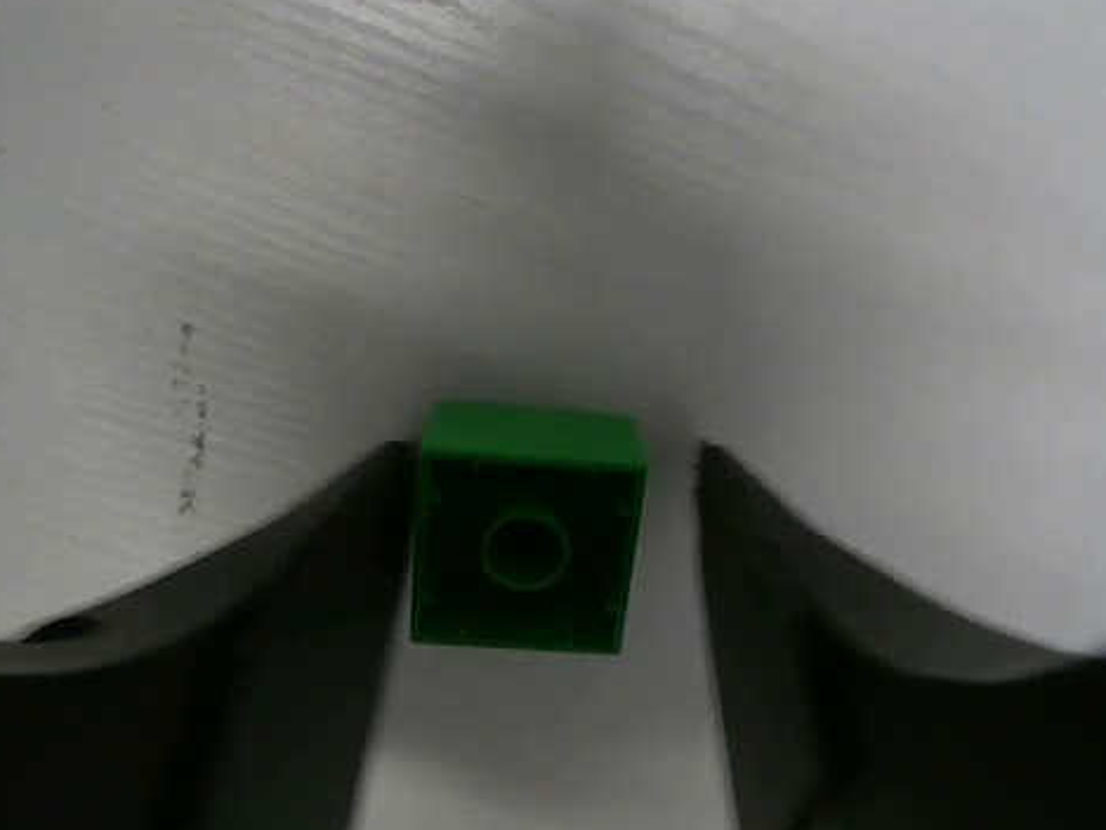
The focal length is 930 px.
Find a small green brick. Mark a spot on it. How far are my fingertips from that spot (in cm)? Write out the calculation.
Where the fingertips would meet: at (553, 464), depth ≈ 14.9 cm
Small green brick: at (531, 493), depth ≈ 13.5 cm
Forward = object depth - fingertip depth = 13.5 - 14.9 = -1.4 cm
Right of the fingertips ≈ -0.3 cm
Down from the fingertips ≈ 0.3 cm
Total distance = √(forward² + right² + down²) = √((-1.4)² + (-0.3)² + 0.3²) = 1.5 cm
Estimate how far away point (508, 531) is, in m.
0.136
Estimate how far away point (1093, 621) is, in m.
0.171
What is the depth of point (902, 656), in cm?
6.8
